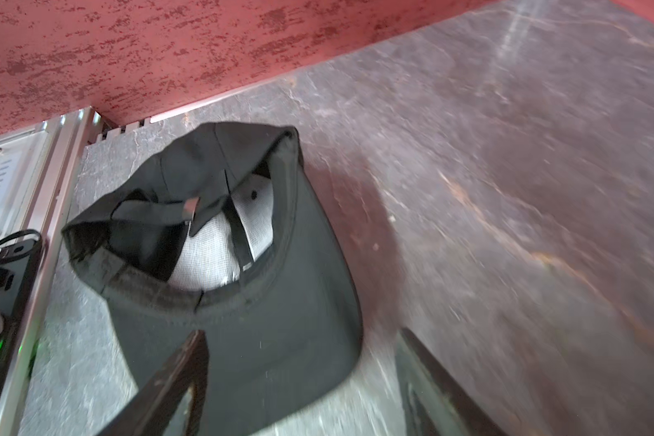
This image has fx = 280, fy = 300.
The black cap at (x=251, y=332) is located 4.9 in from the end effector's fingertips.
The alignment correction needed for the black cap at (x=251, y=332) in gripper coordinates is 1.4 in left and 3.6 in down.
